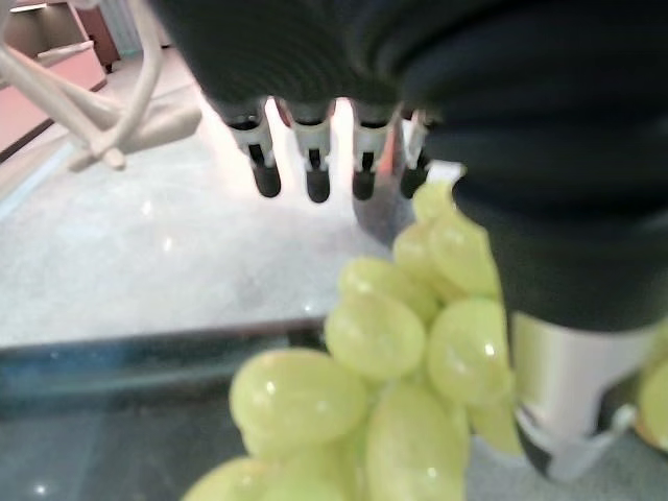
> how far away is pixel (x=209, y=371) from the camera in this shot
about 13.1 centimeters
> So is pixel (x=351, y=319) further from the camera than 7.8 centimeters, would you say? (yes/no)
yes
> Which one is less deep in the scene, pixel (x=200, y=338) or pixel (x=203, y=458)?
pixel (x=203, y=458)
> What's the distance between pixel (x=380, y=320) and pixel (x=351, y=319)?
about 1.0 centimeters
